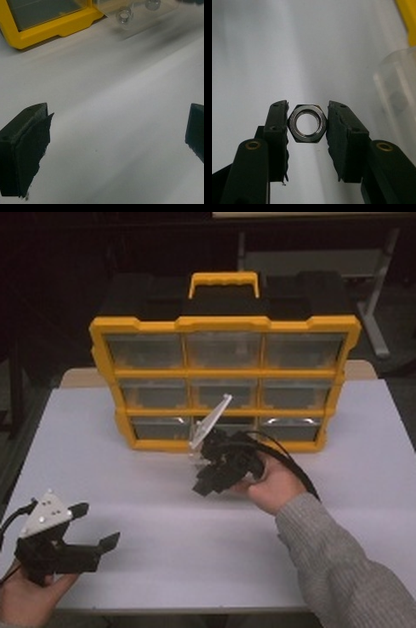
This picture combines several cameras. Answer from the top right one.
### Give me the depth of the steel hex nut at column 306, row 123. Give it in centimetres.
About 19.4 cm

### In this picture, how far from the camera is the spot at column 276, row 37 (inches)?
About 8.8 in

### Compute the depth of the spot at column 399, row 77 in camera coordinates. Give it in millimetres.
About 103 mm

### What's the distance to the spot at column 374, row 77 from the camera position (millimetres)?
About 210 mm

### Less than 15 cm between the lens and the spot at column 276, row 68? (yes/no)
No

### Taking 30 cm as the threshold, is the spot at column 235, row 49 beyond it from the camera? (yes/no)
No

